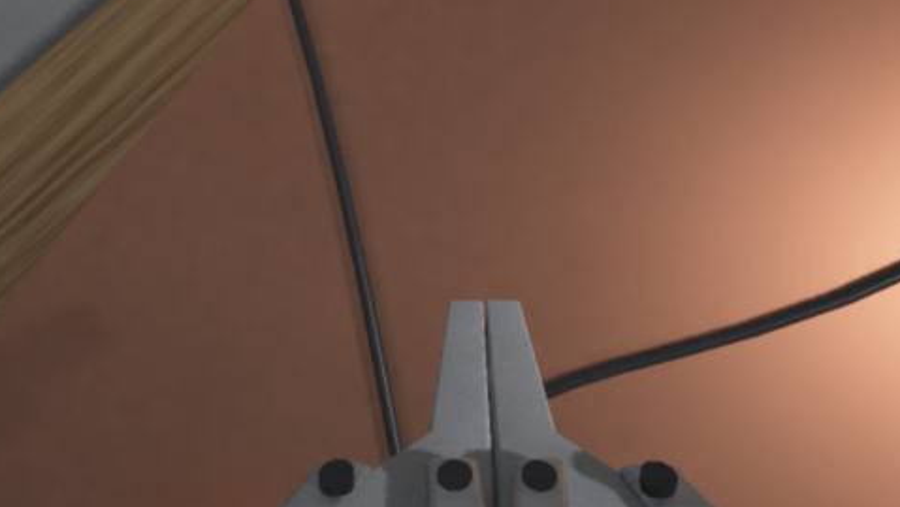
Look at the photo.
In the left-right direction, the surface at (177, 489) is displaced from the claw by 5.3 inches left.
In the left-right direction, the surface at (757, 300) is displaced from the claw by 4.8 inches right.
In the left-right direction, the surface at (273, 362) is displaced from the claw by 3.6 inches left.
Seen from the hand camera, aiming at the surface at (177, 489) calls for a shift down.
